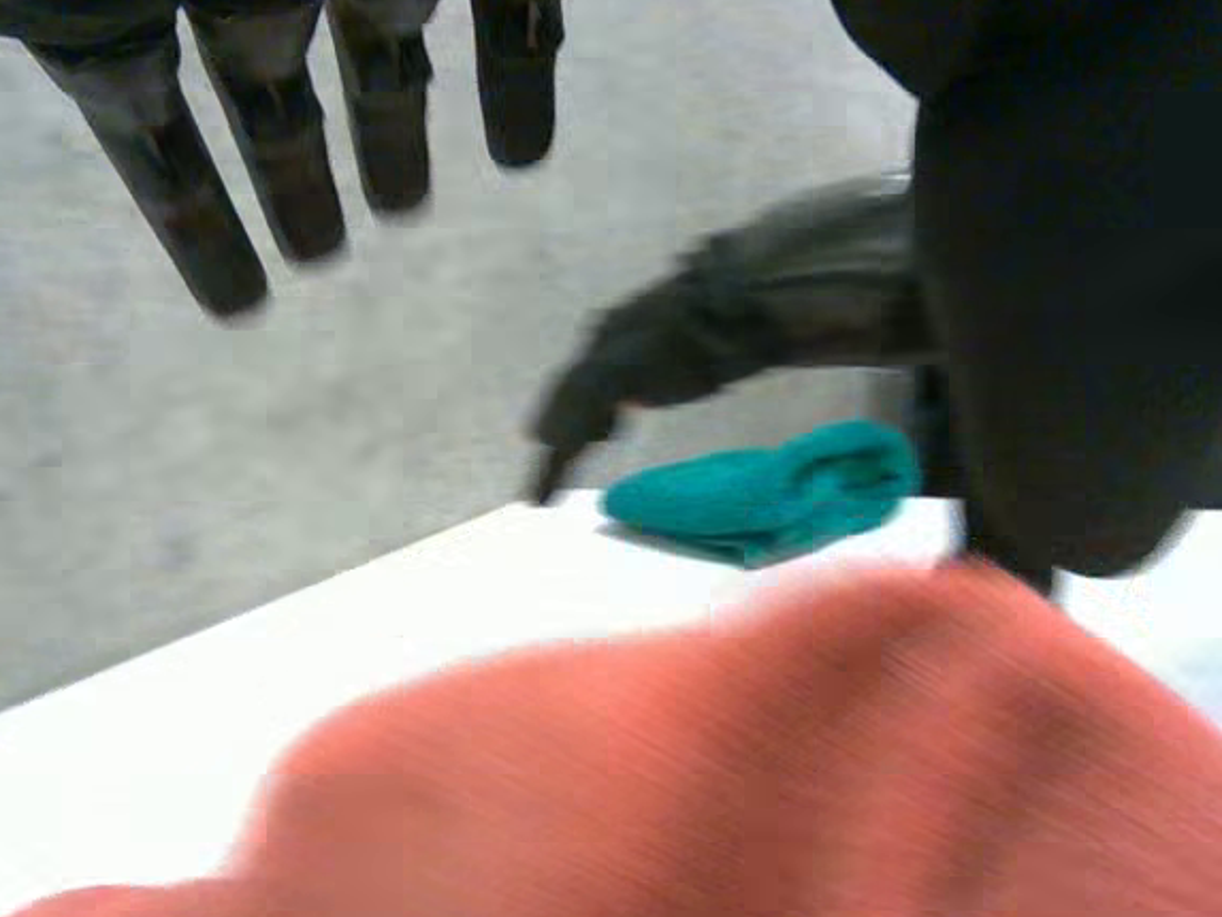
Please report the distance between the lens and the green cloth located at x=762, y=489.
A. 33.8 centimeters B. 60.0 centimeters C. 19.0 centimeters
B.
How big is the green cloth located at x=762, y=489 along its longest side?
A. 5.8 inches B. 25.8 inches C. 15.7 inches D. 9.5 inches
D.
